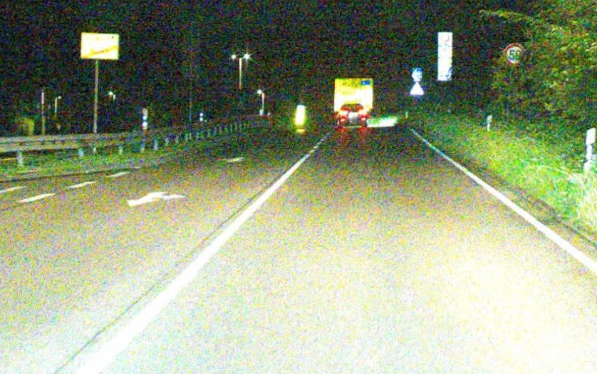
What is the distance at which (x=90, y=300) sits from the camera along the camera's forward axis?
18.4m

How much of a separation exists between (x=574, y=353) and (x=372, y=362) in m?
1.29

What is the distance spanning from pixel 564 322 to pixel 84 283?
4978mm

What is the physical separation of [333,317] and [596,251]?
688 centimetres

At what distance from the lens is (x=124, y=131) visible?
57192 mm

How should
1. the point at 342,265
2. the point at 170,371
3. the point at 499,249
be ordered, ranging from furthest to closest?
the point at 499,249, the point at 342,265, the point at 170,371

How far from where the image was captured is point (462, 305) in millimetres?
17646

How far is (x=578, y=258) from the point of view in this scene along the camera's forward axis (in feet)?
73.8

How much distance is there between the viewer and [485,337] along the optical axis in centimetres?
1537

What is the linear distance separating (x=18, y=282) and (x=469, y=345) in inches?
240

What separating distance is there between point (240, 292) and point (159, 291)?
650 mm

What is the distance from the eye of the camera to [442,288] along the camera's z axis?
19.0 m

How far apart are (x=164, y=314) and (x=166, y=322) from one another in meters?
0.57

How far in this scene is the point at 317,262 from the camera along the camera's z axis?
72.9 feet

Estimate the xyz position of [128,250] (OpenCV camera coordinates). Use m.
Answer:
(-1.65, 0.62, 23.80)

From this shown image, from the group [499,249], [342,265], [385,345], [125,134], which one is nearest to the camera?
[385,345]

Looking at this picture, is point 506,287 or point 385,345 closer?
point 385,345

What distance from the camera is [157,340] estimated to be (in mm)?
15164

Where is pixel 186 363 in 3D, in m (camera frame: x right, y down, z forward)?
(-0.63, 0.99, 13.83)

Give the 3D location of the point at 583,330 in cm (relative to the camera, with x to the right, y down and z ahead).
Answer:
(186, 92, 1587)

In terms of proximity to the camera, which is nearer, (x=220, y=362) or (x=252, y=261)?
(x=220, y=362)

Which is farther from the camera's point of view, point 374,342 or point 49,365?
point 374,342

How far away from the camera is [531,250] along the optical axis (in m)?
23.3
